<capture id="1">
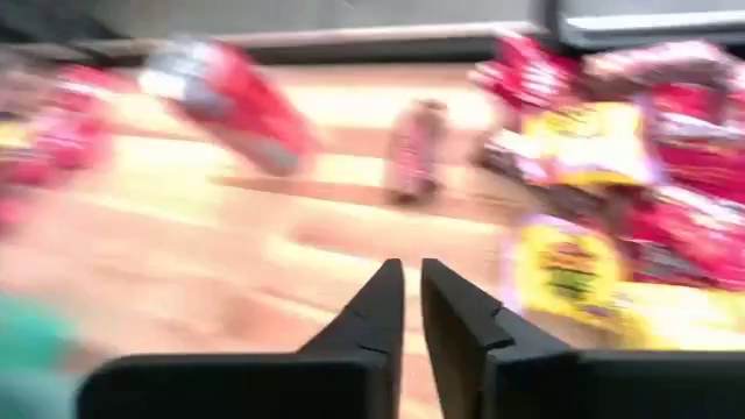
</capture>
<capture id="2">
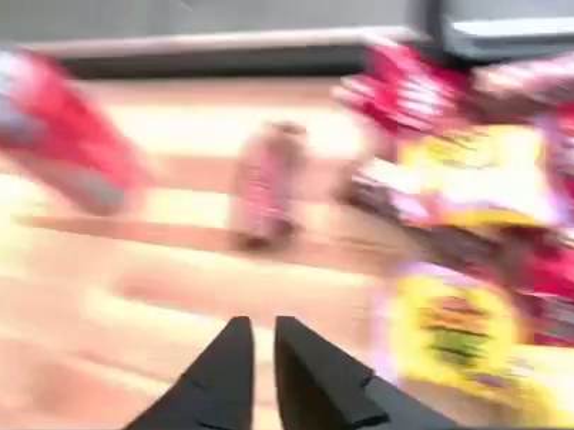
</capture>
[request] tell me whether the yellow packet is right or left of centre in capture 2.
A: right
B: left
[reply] A
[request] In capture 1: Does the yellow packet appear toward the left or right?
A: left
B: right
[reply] B
